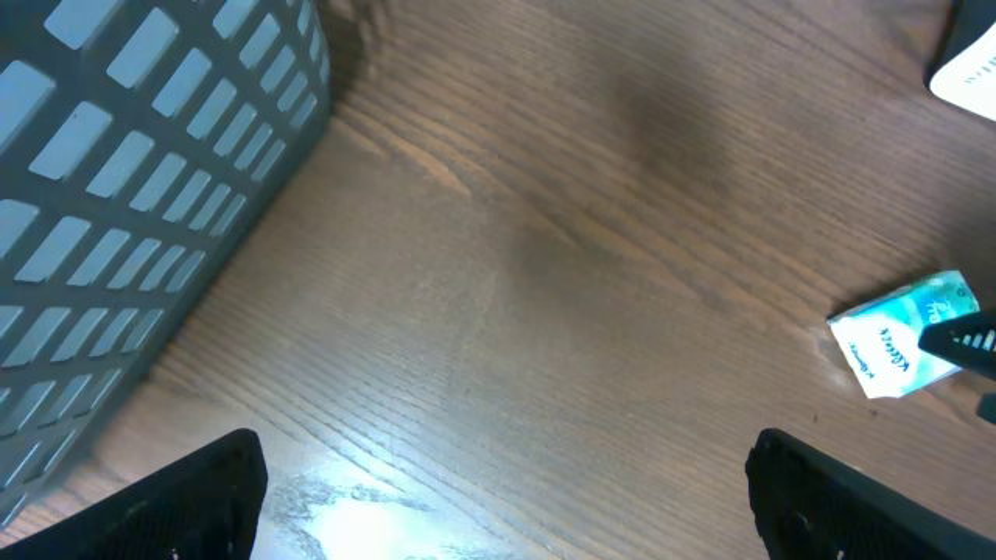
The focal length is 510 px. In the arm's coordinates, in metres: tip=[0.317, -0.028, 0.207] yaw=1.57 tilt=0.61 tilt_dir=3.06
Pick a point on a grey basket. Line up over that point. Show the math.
Grey basket: at (164, 94)
Going straight down, the gripper lands at: (479, 390)
Gap right in the picture ≈ -0.115 m
Gap up in the picture ≈ 0.110 m
Picture right, in the arm's axes = (cos(yaw), sin(yaw)) = (cos(1.57), sin(1.57)) = (0.001, 1.000)
Picture up, in the arm's axes = (-sin(yaw), cos(yaw)) = (-1.000, 0.001)
Move = gap right × picture right + gap up × picture up = -0.115 × (0.001, 1.000) + 0.110 × (-1.000, 0.001) = (-0.110, -0.115) m
Target = tip + move = (0.317, -0.028) + (-0.110, -0.115) = (0.207, -0.143) m
Length of the move = √((-0.110)² + (-0.115)²) = 0.159 m
Already lined up (within 0.02 m)? 0.159 ≥ 0.02, so no
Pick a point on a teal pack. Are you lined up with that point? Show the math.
Teal pack: at (876, 332)
Going straight down, the gripper lands at: (479, 390)
Gap right in the picture ≈ 0.238 m
Gap up in the picture ≈ 0.037 m
Picture right, in the arm's axes = (cos(yaw), sin(yaw)) = (cos(1.57), sin(1.57)) = (0.001, 1.000)
Picture up, in the arm's axes = (-sin(yaw), cos(yaw)) = (-1.000, 0.001)
Move = gap right × picture right + gap up × picture up = 0.238 × (0.001, 1.000) + 0.037 × (-1.000, 0.001) = (-0.037, 0.238) m
Target = tip + move = (0.317, -0.028) + (-0.037, 0.238) = (0.280, 0.210) m
Length of the move = √((-0.037)² + 0.238²) = 0.241 m
Lined up (within 0.02 m)? 0.241 ≥ 0.02, so no
